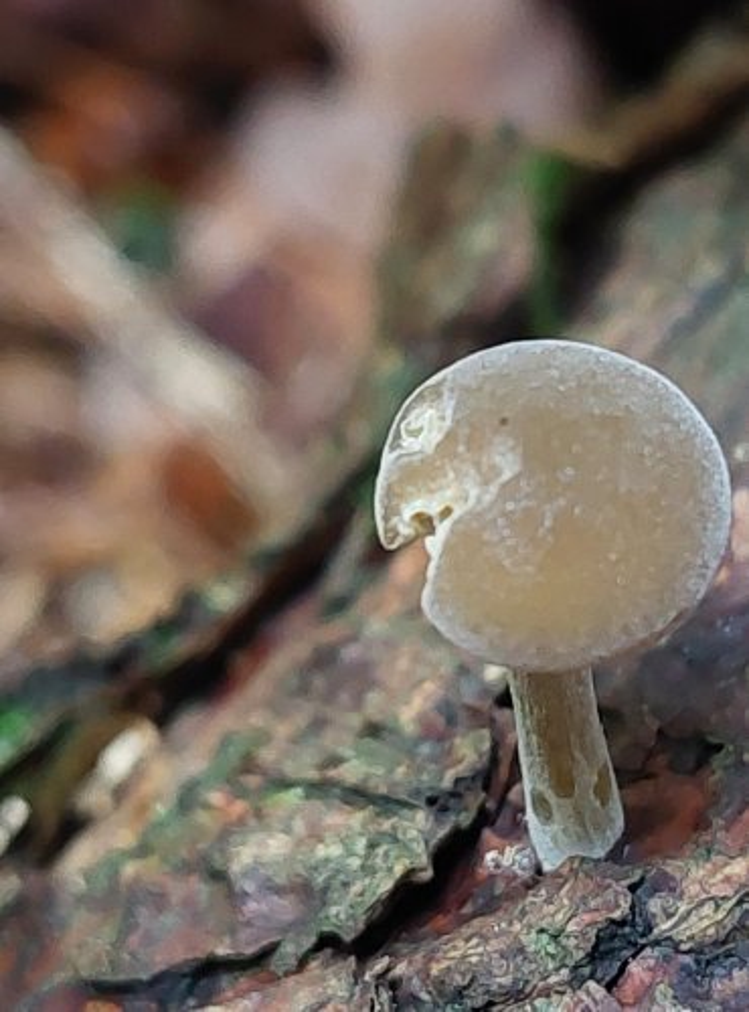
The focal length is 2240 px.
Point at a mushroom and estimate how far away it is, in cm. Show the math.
Position in the image: (557, 543)
Edge pixels: (541, 341), (581, 855)
Span in the image = sqrt((581 - 541)^2 + (855 - 341)^2) = 516 px
Actual span ≈ 1.9 cm
Distance = focal length * actual span / span in the image = 2240 * 1.9 / 516 = 8.2 cm
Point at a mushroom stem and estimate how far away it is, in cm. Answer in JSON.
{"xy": [565, 766], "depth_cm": 9.1}
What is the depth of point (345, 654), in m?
0.11
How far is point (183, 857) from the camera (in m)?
0.10
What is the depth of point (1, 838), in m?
0.11
